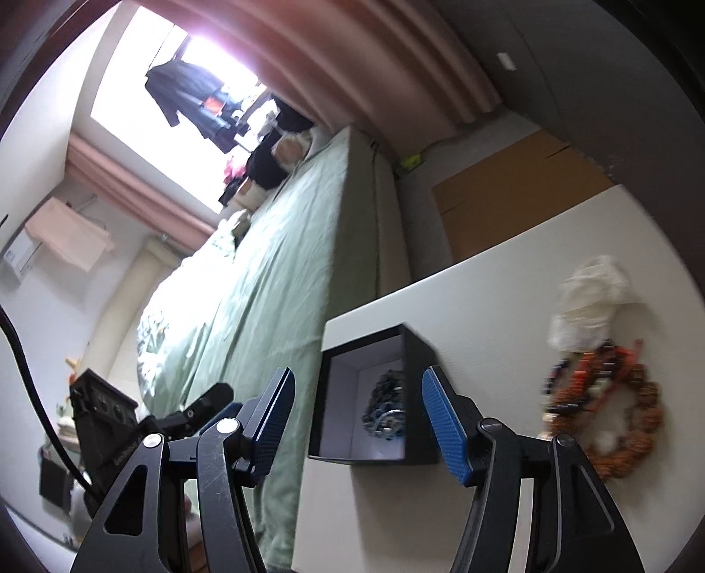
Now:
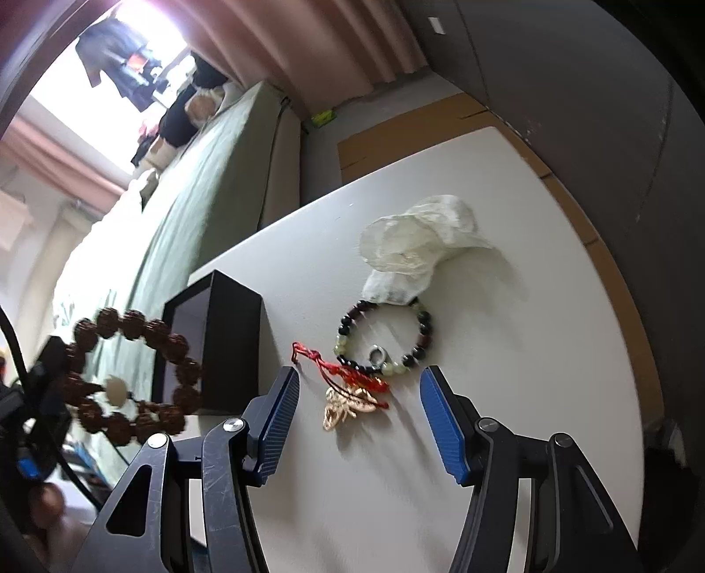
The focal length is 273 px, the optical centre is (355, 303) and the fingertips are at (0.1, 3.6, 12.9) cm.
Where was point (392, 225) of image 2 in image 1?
[579, 286]
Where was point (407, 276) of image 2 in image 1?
[591, 329]
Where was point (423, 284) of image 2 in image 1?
[602, 335]
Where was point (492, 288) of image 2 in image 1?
[646, 336]
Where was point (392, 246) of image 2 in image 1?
[576, 303]
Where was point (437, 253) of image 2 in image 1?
[608, 309]
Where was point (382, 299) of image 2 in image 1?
[573, 350]
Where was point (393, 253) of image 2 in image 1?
[578, 310]
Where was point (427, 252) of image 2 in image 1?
[599, 308]
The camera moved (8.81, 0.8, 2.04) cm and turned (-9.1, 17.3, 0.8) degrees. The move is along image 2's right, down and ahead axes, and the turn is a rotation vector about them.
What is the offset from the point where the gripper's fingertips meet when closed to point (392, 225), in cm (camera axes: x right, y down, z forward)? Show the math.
Match in image 1: (579, 286)
Lens distortion: too large to triangulate
Depth by eye ≈ 16.7 cm
Right of the camera = (x − centre x) × depth / focal length = (392 − 355) × 16.7 / 273 = 2.3 cm
Down from the camera = (y − centre y) × depth / focal length = (225 − 303) × 16.7 / 273 = -4.8 cm
From the fingertips = (right, down, depth) − fingertips = (2.3, -4.8, 16.7) − (0.1, 3.6, 12.9) = (2.2, -8.4, 3.8) cm
Would the fingertips close on that exact spot? no
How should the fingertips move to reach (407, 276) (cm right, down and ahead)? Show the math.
Match in image 1: (591, 329)
Lens distortion: too large to triangulate
Depth by eye ≈ 16.6 cm
Right of the camera = (x − centre x) × depth / focal length = (407 − 355) × 16.6 / 273 = 3.2 cm
Down from the camera = (y − centre y) × depth / focal length = (276 − 303) × 16.6 / 273 = -1.6 cm
From the fingertips = (right, down, depth) − fingertips = (3.2, -1.6, 16.6) − (0.1, 3.6, 12.9) = (3.1, -5.2, 3.7) cm
Would the fingertips close on that exact spot? no
